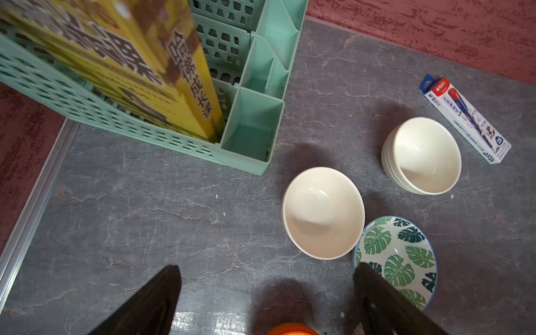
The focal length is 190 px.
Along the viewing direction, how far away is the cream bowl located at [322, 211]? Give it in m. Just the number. 0.304
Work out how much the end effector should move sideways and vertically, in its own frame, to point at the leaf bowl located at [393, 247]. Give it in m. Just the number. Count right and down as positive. [0.207, 0.160]
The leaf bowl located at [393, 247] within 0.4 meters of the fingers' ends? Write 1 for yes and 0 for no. 1
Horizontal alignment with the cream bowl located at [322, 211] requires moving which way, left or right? right
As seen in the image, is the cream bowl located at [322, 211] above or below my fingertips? above
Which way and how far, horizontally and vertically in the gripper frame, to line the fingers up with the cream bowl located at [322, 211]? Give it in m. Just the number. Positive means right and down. [0.092, 0.110]
